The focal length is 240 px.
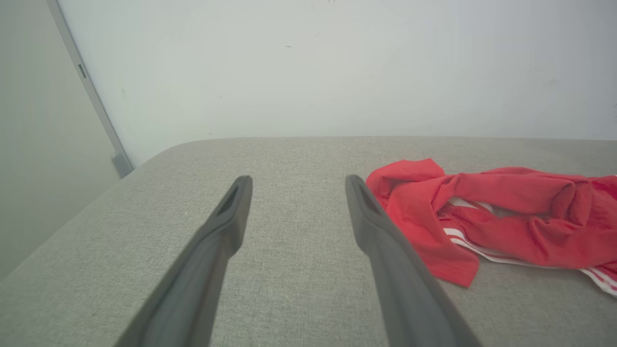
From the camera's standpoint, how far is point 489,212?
203 mm

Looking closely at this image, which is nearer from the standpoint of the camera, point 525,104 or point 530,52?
point 530,52

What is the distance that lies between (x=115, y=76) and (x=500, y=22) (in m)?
1.008

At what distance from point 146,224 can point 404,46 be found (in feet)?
2.028

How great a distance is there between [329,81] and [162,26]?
1.477 feet

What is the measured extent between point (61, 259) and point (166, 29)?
1.886 feet

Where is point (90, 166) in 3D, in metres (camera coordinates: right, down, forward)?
(-0.656, 0.000, 0.700)

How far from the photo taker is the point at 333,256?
229 millimetres

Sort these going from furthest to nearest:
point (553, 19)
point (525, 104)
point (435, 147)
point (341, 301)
point (525, 104) > point (553, 19) > point (435, 147) > point (341, 301)

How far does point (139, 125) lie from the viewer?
2.468 ft

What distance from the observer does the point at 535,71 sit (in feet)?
1.761

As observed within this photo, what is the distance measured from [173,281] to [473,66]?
0.713 metres

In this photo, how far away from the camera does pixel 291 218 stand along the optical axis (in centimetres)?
27.5

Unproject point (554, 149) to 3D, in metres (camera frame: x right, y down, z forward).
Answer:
(0.427, -0.030, 0.381)

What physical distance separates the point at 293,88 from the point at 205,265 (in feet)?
2.027

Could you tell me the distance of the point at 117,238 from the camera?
27.5 centimetres

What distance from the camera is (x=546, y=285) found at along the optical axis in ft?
0.615

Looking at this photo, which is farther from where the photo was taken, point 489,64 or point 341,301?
point 489,64

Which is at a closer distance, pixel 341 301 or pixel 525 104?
pixel 341 301

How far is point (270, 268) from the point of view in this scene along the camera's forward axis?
0.224 metres

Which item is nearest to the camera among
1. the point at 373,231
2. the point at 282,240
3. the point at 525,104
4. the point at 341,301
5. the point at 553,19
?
the point at 373,231

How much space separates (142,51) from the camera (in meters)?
0.628

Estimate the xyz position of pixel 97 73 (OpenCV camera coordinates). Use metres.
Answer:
(-0.615, -0.277, 0.675)
